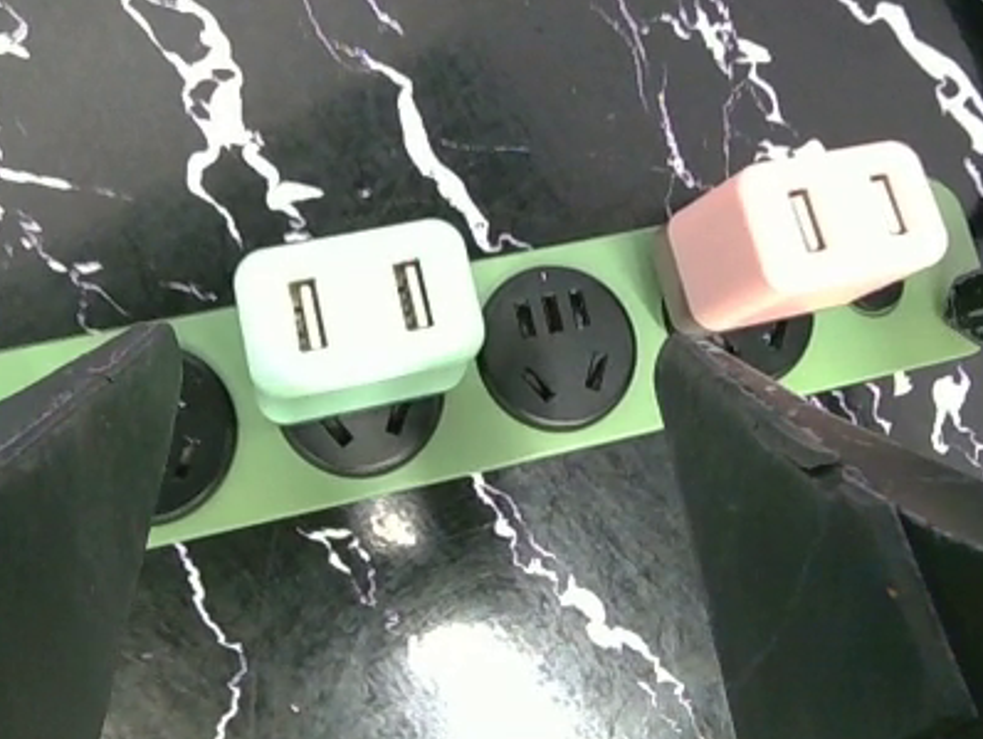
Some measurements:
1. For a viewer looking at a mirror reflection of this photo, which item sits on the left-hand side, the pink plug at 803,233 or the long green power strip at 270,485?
the pink plug
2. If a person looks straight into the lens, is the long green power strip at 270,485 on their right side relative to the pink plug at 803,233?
yes
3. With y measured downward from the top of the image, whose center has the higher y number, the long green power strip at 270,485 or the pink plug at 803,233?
the long green power strip
